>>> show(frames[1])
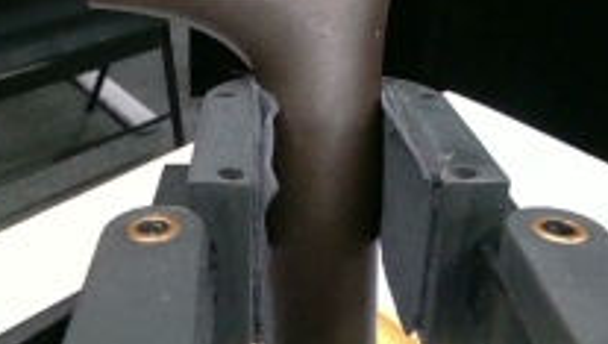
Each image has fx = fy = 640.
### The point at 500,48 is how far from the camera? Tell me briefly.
About 117.6 centimetres from the camera.

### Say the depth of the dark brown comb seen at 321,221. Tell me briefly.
About 10.1 centimetres.

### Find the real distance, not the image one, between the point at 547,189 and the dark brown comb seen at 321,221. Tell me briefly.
It comes to 39.1 centimetres.

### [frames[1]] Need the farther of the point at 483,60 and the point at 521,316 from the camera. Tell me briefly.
It's the point at 483,60.

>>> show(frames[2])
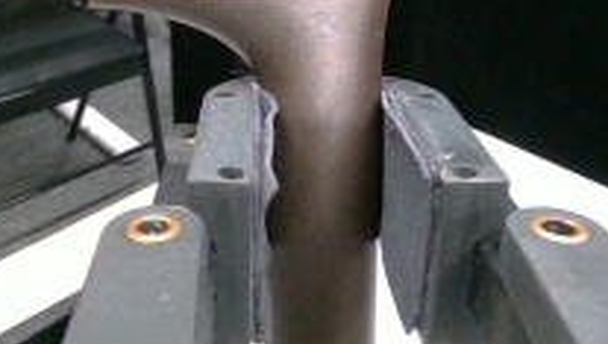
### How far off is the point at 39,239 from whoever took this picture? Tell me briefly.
129.4 centimetres from the camera.

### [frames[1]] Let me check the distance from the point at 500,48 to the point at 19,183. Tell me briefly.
Approximately 103.9 centimetres.

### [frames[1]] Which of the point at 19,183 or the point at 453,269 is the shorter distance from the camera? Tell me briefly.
The point at 453,269 is nearer.

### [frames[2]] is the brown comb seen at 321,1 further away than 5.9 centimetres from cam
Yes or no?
yes

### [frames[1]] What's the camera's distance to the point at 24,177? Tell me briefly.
The depth is 139.1 centimetres.

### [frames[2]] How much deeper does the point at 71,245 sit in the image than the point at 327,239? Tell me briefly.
By about 29.6 centimetres.

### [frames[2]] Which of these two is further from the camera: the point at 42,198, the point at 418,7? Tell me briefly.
The point at 42,198, I'd say.

